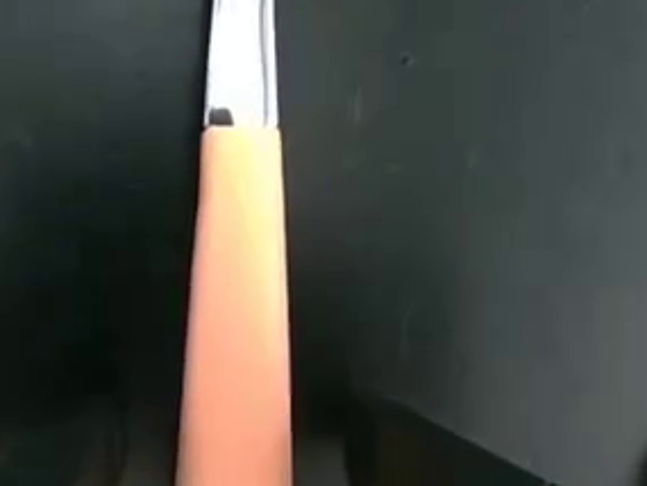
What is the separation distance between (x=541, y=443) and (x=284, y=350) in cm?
4.6

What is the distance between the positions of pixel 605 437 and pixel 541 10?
6.3 centimetres

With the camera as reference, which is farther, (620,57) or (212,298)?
(620,57)

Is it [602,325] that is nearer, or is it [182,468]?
[182,468]

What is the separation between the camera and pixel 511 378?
0.114m

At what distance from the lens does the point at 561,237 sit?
11.3 centimetres

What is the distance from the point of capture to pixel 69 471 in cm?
7.3

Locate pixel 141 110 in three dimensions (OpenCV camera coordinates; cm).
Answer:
(-2.3, -1.7, 9.4)

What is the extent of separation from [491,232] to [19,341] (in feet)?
0.220

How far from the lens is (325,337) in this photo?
0.344ft

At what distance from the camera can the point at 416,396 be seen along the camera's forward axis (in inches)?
4.32

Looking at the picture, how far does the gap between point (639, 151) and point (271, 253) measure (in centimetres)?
5.6

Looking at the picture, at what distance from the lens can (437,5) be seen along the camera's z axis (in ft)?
0.340

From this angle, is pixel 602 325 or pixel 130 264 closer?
pixel 130 264

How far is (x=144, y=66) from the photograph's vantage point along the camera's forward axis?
0.093 metres

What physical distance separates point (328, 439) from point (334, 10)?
5.9cm

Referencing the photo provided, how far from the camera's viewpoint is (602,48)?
0.111 meters

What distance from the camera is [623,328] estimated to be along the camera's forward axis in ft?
0.387

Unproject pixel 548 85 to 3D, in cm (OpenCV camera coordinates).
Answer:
(2.9, -2.1, 11.0)

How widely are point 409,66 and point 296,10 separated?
0.017 meters

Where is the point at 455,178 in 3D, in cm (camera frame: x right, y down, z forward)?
(1.7, -0.9, 10.7)
